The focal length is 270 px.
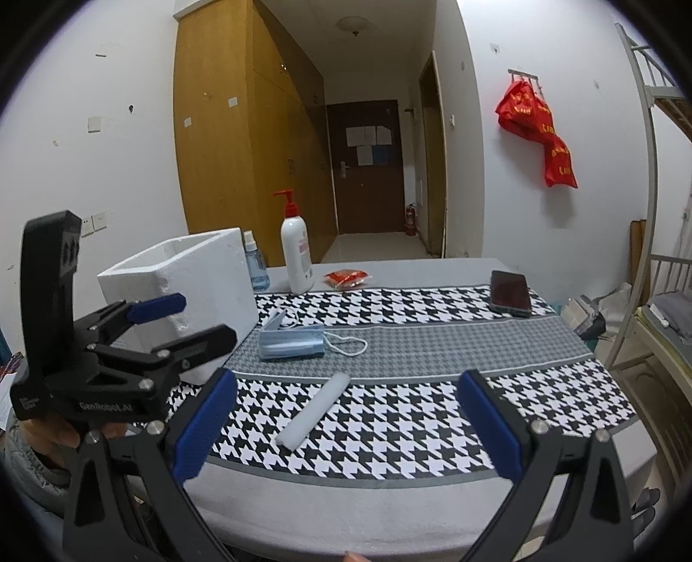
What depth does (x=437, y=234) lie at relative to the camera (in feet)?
9.193

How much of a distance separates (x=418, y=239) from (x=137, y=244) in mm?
3265

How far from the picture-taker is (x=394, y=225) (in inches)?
154.84

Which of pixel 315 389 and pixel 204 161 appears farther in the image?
pixel 204 161

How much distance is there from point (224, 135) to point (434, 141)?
207.6 cm

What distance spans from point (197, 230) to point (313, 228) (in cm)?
133.2

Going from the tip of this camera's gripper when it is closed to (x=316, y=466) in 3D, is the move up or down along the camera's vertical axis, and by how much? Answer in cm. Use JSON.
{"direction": "down", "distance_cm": 11.5}

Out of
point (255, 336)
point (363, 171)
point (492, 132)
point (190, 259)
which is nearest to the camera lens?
point (190, 259)

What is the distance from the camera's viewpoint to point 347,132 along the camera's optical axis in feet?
11.056

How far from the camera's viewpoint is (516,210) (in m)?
1.180

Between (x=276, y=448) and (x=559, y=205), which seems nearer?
(x=276, y=448)

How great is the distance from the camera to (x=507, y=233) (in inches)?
48.99

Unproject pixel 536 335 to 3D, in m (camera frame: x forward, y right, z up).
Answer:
(0.316, 0.281, -0.061)

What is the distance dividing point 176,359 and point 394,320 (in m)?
0.327

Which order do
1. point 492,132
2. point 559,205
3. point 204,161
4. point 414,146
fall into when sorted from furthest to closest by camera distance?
point 414,146 → point 204,161 → point 559,205 → point 492,132

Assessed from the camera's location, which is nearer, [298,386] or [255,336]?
[298,386]

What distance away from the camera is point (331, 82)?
3.009 meters

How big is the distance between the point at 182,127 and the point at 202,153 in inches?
11.28

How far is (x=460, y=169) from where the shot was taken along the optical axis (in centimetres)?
151.9

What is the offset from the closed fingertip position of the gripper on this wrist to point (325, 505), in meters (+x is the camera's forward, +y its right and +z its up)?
(0.032, -0.018, -0.131)

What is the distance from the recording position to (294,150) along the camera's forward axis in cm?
205.7

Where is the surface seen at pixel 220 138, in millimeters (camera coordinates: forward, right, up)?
(1282, -774, 956)

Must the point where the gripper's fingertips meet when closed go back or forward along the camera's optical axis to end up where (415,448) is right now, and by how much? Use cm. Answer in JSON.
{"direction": "forward", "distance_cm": 7.4}

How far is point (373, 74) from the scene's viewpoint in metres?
2.887

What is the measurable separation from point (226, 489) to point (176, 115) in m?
2.019

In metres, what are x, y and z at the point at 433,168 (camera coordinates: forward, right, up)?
(2.491, 0.925, 1.341)

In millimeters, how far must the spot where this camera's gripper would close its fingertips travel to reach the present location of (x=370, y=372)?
186
